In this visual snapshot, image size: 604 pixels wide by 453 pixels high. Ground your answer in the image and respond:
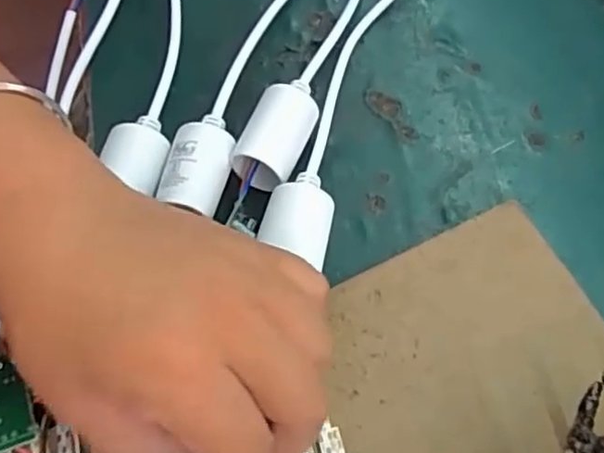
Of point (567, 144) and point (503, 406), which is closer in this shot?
point (503, 406)

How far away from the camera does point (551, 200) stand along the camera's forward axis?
0.964 feet

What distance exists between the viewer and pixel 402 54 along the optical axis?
33.6 centimetres

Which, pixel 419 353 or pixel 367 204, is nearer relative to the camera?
pixel 419 353

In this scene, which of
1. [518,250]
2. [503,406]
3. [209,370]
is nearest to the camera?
[209,370]

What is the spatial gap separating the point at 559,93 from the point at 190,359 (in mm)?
232

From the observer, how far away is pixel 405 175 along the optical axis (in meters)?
0.303

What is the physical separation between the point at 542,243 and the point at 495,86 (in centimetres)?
9.1

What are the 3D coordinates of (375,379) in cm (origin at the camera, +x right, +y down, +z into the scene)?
(3.0, 6.1, 26.2)

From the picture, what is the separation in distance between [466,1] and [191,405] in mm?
264

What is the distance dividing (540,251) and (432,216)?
51 mm

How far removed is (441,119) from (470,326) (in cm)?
10.7

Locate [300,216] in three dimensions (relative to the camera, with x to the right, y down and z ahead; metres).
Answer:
(0.000, -0.004, 0.277)

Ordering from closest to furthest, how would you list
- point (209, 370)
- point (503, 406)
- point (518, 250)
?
point (209, 370)
point (503, 406)
point (518, 250)

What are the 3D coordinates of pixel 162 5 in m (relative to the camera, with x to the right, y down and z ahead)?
(-0.077, -0.124, 0.366)

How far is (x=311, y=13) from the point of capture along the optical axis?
34.7 cm

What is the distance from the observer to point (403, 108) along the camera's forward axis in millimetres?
319

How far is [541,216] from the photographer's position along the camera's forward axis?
0.955 ft

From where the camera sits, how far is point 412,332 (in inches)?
10.54

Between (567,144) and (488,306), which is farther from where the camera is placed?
(567,144)

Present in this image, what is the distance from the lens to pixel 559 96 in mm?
319

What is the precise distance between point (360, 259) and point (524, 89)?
5.03 inches

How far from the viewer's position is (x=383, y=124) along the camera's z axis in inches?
12.49
